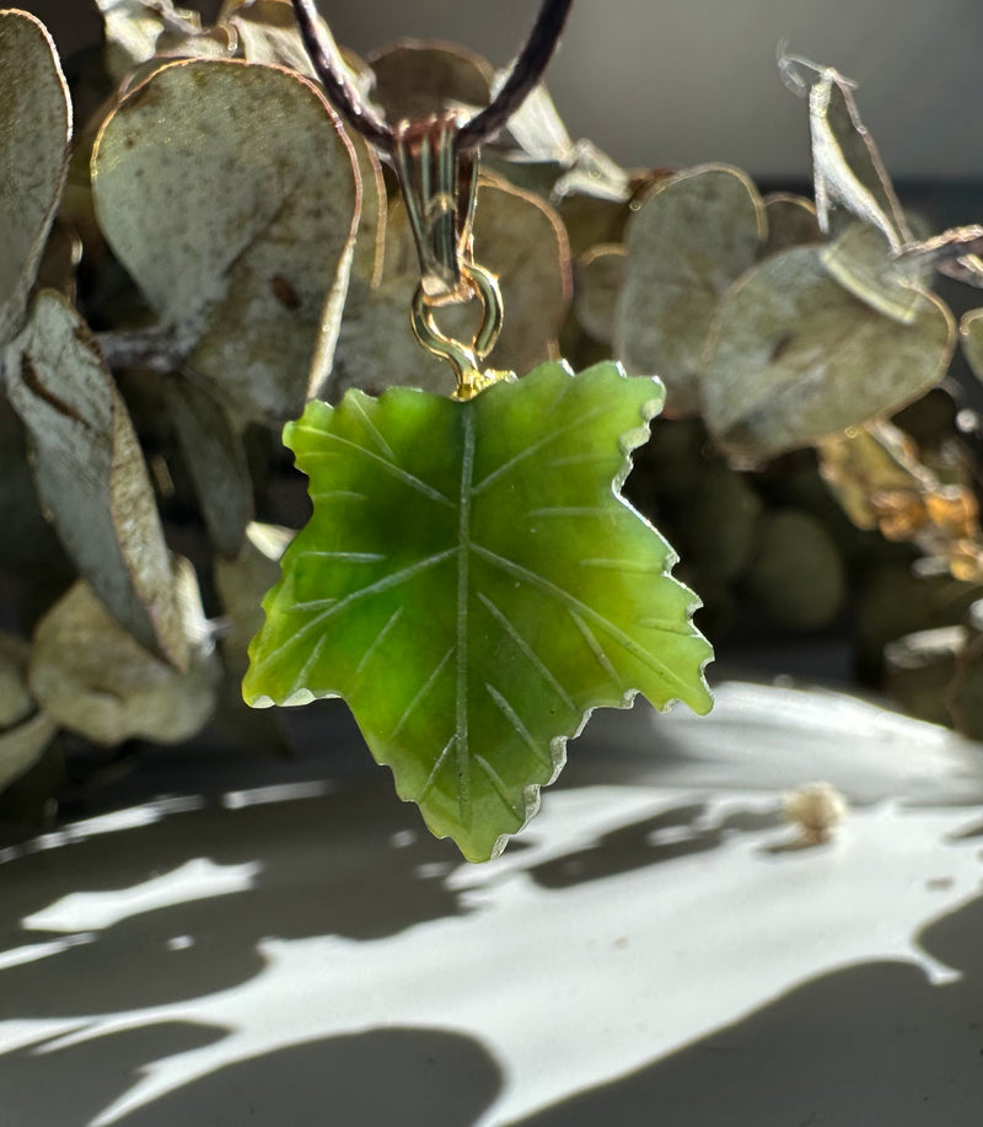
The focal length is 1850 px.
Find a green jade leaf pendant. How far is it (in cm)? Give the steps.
Location: (479, 588)
Opposite edges: (428, 824), (535, 370)
Apparent size = sqrt((535 - 428)**2 + (824 - 370)**2) = 466 px
Physical size ~ 2.3 cm
Distance = focal length * physical size / apparent size = 1850 * 2.3 / 466 = 9.1 cm
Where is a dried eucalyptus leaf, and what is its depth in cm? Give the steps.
Location: (235, 223)
Opposite edges: (188, 63), (291, 417)
Apparent size = sqrt((291 - 188)**2 + (417 - 63)**2) = 369 px
Physical size ~ 2.0 cm
Distance = focal length * physical size / apparent size = 1850 * 2.0 / 369 = 10.0 cm
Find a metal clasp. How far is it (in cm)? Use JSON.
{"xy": [436, 202], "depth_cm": 9.9}
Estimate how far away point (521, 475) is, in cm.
9.2
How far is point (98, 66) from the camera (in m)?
0.121
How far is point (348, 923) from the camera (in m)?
0.110
